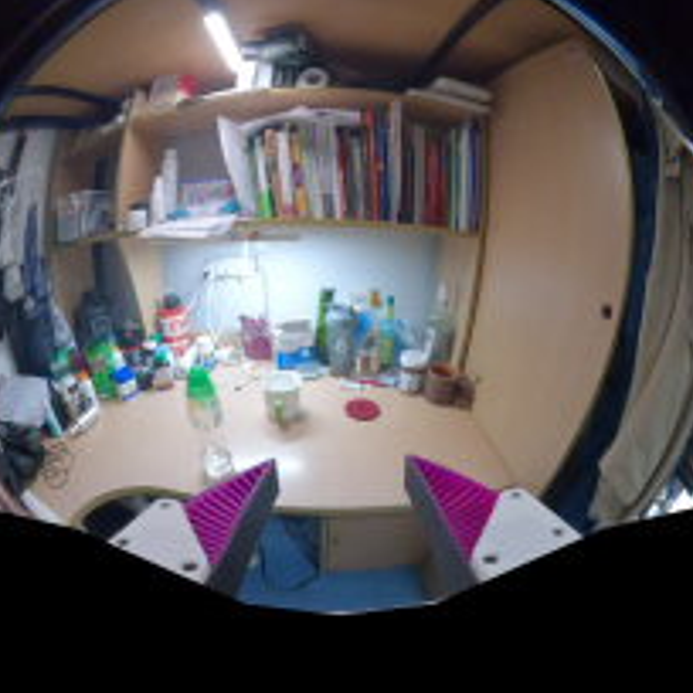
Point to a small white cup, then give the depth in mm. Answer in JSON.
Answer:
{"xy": [287, 402], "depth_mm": 682}

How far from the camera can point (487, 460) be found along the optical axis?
599 mm

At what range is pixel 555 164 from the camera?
1.197ft

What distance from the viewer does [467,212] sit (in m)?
0.66

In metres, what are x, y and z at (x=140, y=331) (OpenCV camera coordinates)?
(-0.690, -0.051, 0.825)

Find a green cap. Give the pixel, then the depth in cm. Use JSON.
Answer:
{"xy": [198, 385], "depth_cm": 44.2}

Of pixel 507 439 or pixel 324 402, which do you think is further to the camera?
pixel 324 402

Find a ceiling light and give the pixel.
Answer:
[222,35]

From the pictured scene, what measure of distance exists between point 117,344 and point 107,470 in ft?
1.49

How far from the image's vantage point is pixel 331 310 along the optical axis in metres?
0.86

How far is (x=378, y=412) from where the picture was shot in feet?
2.50

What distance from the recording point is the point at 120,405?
650 mm

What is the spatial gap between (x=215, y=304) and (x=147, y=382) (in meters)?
0.44

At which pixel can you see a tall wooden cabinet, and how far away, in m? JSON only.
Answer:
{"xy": [545, 273], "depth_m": 0.470}

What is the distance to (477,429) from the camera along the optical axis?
0.71m

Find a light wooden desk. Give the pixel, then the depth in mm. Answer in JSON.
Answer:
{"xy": [334, 453], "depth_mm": 615}

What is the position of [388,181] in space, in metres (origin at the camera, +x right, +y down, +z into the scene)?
(0.104, -0.395, 0.631)

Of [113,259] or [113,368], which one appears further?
[113,259]

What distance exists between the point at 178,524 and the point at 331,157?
0.75 meters

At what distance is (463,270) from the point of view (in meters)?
0.79

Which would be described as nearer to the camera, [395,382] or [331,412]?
[331,412]

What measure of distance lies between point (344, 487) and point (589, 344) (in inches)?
20.05
